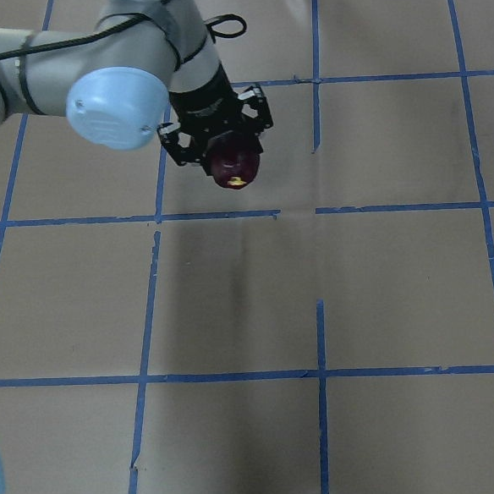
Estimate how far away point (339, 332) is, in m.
0.804
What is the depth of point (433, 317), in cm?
80.6
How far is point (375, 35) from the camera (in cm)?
101.4
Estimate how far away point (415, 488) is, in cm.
72.0
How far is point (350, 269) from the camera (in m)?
0.842
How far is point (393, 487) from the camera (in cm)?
72.1
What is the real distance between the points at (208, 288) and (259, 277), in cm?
7.4
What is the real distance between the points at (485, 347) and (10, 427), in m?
0.636
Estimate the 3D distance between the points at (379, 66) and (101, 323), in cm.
59.7
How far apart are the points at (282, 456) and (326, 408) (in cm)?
8.0
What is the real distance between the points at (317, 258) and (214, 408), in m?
0.248
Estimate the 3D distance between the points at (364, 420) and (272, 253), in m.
0.264
